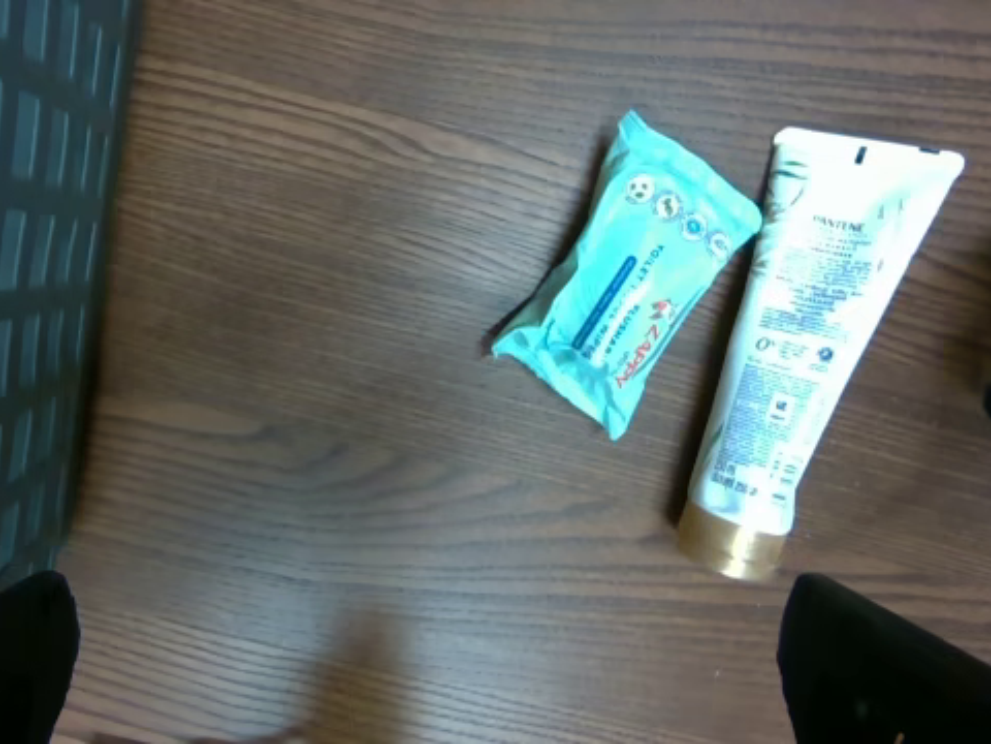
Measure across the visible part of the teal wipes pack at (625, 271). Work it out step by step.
Real size: about 12.5 cm
Edges: (549, 386), (701, 159)
Apparent size = sqrt((701 - 549)^2 + (386 - 159)^2) = 273 px
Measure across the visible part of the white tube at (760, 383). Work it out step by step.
Real size: about 21.6 cm
Edges: (683, 550), (873, 141)
Apparent size = sqrt((873 - 683)^2 + (550 - 141)^2) = 451 px
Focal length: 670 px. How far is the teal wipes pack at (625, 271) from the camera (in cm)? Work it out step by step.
Distance from the camera = focal length * real size / apparent size = 670 * 12.5 / 273 = 30.7 cm
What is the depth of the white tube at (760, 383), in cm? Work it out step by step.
Distance from the camera = focal length * real size / apparent size = 670 * 21.6 / 451 = 32.1 cm
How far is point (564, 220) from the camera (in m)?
0.33
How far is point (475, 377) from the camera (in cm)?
34.5
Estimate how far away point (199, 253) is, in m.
0.34
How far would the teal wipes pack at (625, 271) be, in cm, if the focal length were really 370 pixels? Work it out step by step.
Distance from the camera = focal length * real size / apparent size = 370 * 12.5 / 273 = 16.9 cm
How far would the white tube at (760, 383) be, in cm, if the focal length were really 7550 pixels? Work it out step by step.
Distance from the camera = focal length * real size / apparent size = 7550 * 21.6 / 451 = 361.6 cm
